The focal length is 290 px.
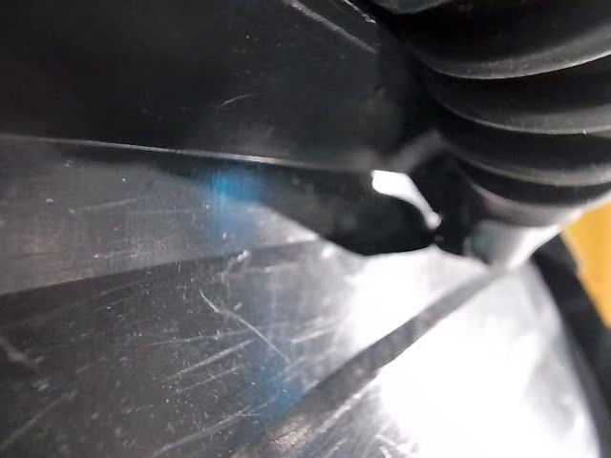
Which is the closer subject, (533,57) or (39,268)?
(533,57)

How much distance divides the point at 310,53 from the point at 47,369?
10.2 cm

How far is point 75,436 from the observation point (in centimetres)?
8.0

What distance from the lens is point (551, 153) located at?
62mm

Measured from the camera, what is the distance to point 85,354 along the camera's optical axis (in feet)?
0.25

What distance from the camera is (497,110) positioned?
0.06 metres

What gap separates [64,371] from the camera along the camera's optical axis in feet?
0.24

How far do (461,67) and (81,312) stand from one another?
108 millimetres

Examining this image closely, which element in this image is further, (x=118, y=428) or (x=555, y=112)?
(x=118, y=428)

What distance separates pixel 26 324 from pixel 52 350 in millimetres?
11

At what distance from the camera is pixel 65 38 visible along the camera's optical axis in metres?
0.09

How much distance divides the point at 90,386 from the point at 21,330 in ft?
0.12

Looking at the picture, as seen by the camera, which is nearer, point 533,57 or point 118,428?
point 533,57

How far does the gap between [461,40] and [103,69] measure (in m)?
0.12

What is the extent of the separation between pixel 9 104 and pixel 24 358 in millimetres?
51

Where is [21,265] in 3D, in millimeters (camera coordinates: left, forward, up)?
(66, 64, -6)

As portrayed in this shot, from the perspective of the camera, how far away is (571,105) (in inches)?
1.96

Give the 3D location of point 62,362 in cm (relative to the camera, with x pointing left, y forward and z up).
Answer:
(6.3, 7.1, -3.1)

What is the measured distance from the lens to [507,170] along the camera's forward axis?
79mm

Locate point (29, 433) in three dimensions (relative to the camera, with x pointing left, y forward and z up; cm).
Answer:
(5.6, 5.5, -3.9)

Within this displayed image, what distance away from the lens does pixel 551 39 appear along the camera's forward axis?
0.140ft
